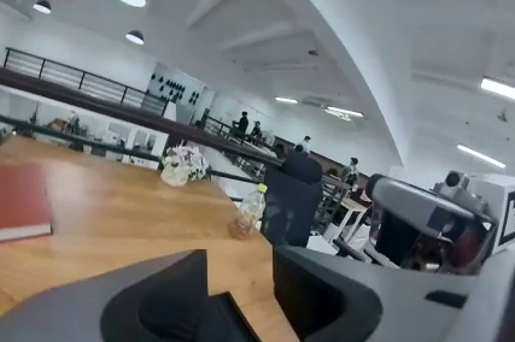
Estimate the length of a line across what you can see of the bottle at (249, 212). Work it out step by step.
Physical span ≈ 20.6 cm
Edge pixels: (236, 237), (265, 186)
Apparent span = √((265 − 236)² + (237 − 186)²) = 59 px
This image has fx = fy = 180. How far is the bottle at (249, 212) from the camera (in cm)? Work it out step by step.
Depth = focal length × physical span ÷ apparent span = 180 × 20.6 ÷ 59 = 62.8 cm
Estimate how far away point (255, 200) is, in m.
0.597
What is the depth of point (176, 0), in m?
3.798
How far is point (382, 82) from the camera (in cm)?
197.6
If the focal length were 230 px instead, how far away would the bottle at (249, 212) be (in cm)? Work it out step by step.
Depth = focal length × physical span ÷ apparent span = 230 × 20.6 ÷ 59 = 80.3 cm
